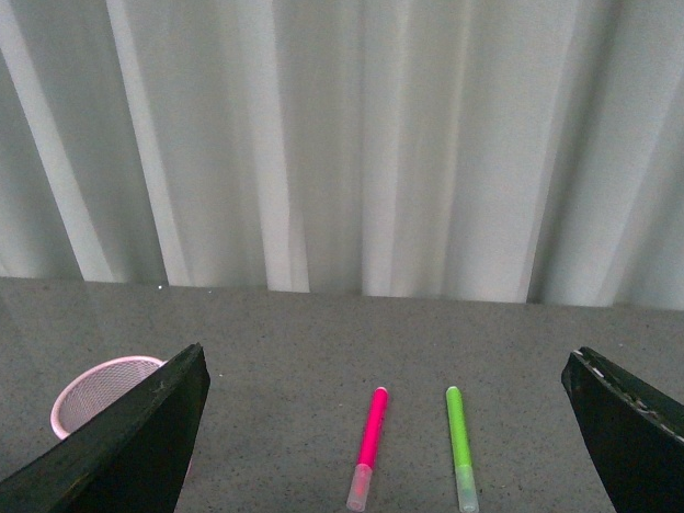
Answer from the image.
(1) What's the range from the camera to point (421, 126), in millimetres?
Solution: 525mm
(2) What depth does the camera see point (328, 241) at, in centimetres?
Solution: 63.6cm
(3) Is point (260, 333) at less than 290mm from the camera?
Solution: no
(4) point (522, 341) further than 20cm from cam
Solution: yes
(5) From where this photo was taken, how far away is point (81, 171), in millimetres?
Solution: 591mm
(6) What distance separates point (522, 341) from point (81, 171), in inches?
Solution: 24.5in
